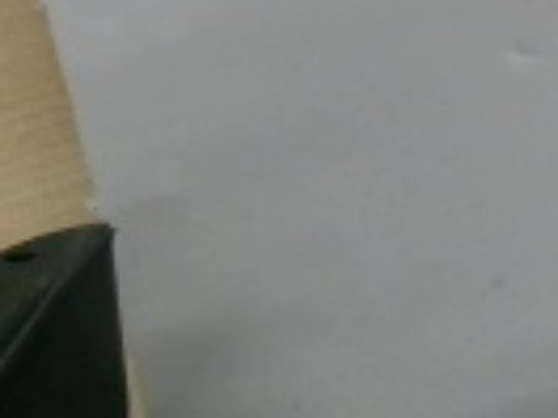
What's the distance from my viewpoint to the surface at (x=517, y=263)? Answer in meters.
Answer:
0.11 meters
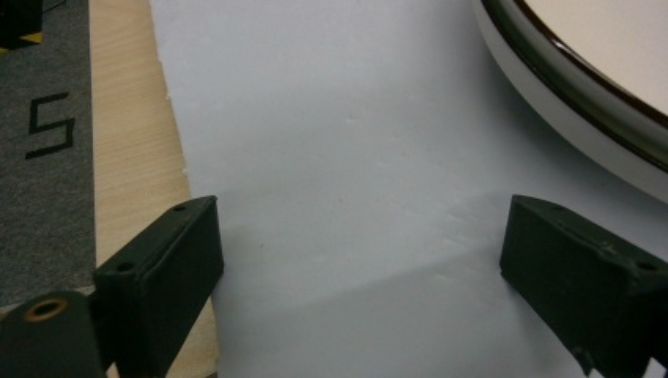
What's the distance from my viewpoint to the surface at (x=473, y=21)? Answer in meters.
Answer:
0.14 meters
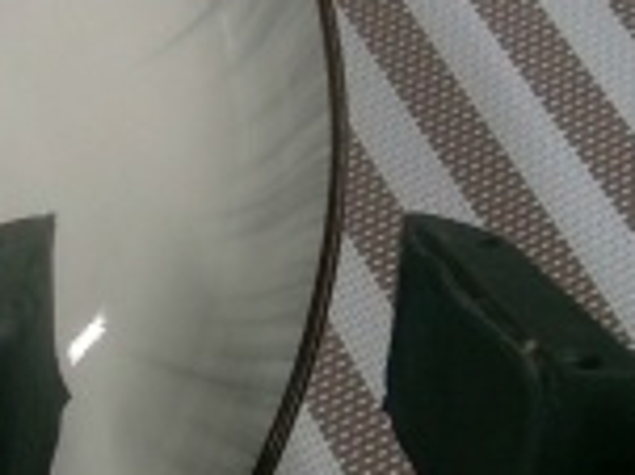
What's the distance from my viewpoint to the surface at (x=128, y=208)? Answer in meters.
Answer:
0.17 meters
